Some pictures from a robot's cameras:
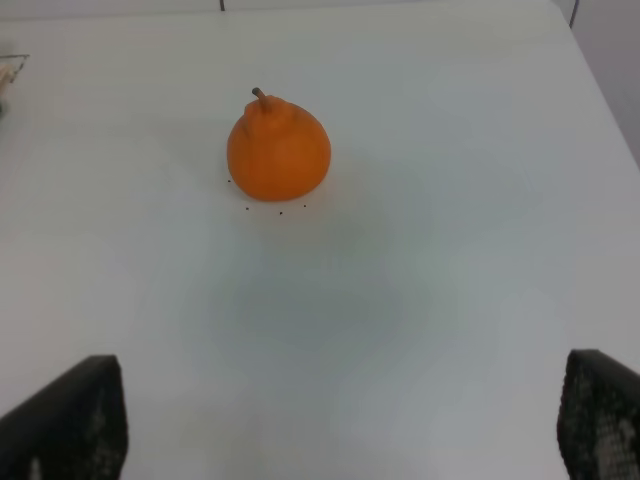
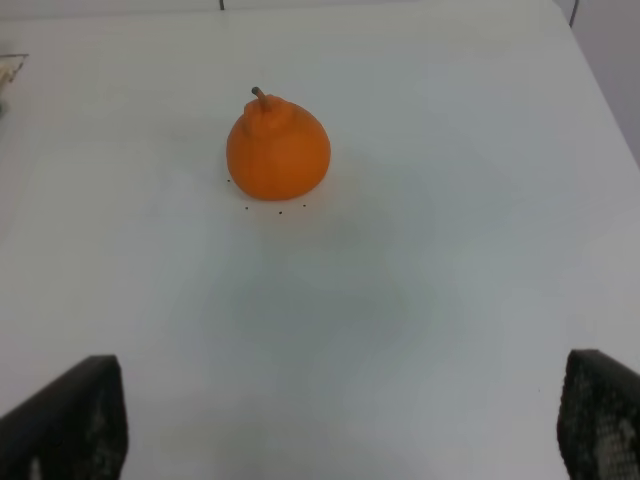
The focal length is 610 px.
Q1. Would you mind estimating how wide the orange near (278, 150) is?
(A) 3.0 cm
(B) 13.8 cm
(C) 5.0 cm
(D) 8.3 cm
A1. (D)

